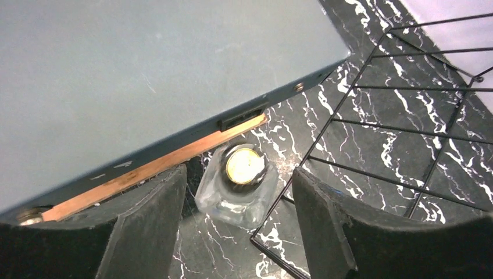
- Relative to the TCP, is the wooden board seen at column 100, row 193 off to the right?
- no
- How much further along its pointing direction must the tool tip go to reach the level of the wooden board? Use a full sentence.
- In the pointing direction, the distance still to close between the jaws and the wooden board is 106 millimetres.
- Is the bottle less than 20 millimetres from where the fingers end?
- yes
